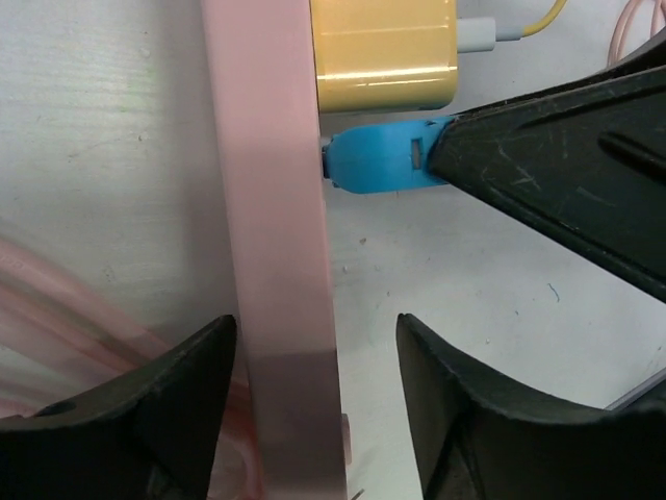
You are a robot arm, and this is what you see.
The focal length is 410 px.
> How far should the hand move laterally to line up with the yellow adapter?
2.1 centimetres right
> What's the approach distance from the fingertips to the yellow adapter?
Around 3.2 centimetres
